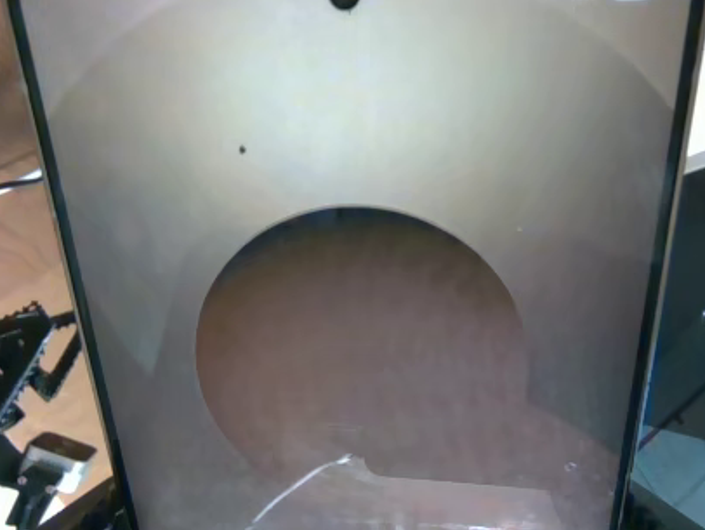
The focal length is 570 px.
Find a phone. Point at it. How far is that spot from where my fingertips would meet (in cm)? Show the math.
Where the fingertips would meet: pixel (382, 507), depth ≈ 9.5 cm
Phone: pixel (362, 174), depth ≈ 7.2 cm
Forward = object depth - fingertip depth = 7.2 - 9.5 = -2.3 cm
Right of the fingertips ≈ -0.2 cm
Down from the fingertips ≈ -5.1 cm
Total distance = √(forward² + right² + down²) = √((-2.3)² + (-0.2)² + (-5.1)²) = 5.6 cm
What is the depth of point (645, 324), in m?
0.075
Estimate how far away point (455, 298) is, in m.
0.077
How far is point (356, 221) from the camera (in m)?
0.074
